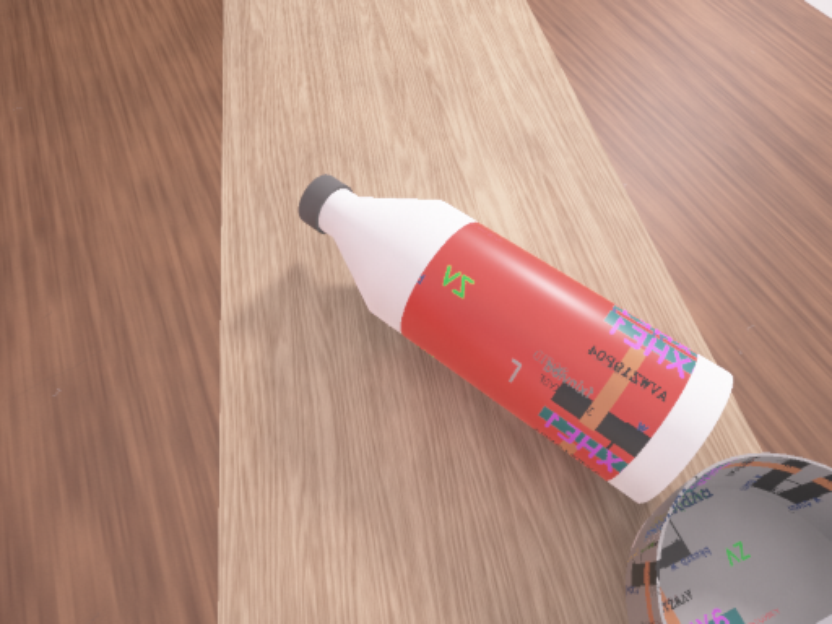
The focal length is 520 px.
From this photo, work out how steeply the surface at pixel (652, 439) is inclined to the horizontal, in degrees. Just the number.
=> 42
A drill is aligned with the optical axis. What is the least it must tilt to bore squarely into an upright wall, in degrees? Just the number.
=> 59
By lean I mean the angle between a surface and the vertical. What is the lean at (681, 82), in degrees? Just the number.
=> 90
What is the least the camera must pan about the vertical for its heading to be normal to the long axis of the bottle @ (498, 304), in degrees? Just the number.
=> 38
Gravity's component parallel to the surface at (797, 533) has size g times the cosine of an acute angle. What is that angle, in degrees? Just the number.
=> 90
